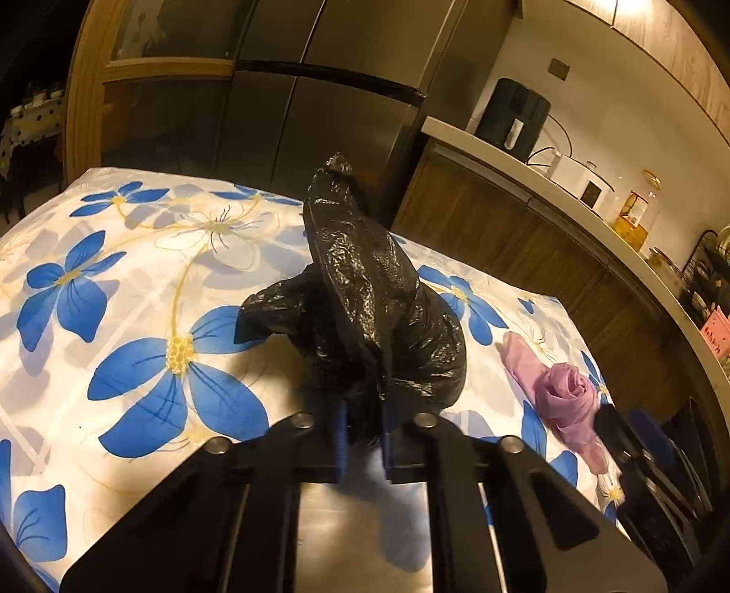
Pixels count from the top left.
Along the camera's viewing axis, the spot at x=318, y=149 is 26.6 inches out.
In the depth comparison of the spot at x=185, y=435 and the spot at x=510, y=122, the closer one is the spot at x=185, y=435.
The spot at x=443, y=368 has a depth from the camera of 4.8 inches.
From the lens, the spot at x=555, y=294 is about 26.0 inches away.
